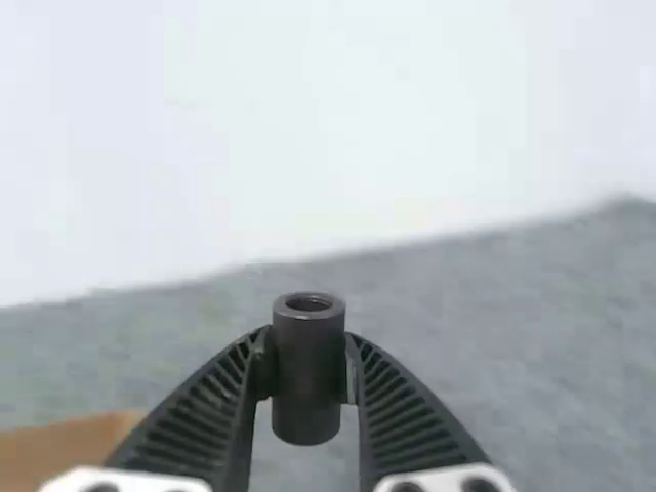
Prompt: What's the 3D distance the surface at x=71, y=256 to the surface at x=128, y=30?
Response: 0.175 m

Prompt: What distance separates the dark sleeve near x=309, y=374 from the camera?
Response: 0.113 m

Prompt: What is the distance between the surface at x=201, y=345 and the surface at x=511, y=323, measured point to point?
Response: 0.252 m

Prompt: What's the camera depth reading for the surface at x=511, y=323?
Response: 0.389 m

